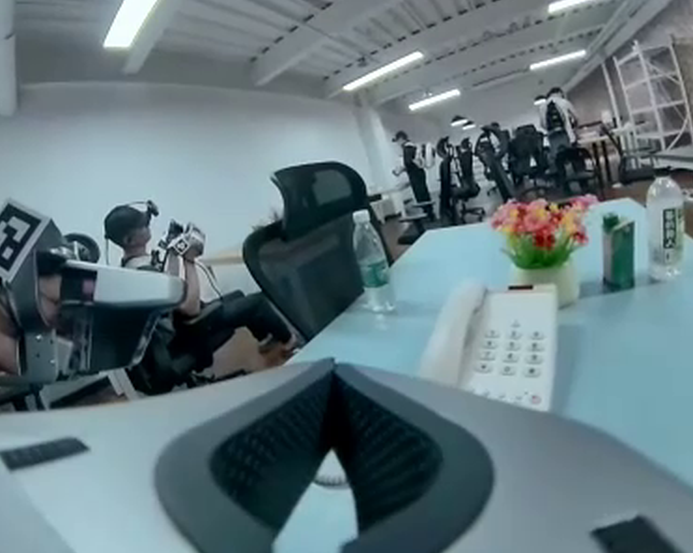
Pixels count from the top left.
Estimate, in the real 3D scene, the distance from the spot at (213, 152) to the spot at (535, 346).
10.1 feet

Estimate, in the real 3D scene, the distance from the spot at (527, 45) to the spot at (245, 68).
14.1 feet

Estimate, in the real 3D scene, the distance from the spot at (337, 30) to the spot at (198, 187).
7.0 feet

Tell me: the spot at (198, 187) or the spot at (527, 45), which is nearer the camera?
the spot at (198, 187)

Let me know the depth of the spot at (535, 346).
1.1 feet

Which is farther away in this picture, the spot at (245, 68) or the spot at (230, 10)?
the spot at (245, 68)

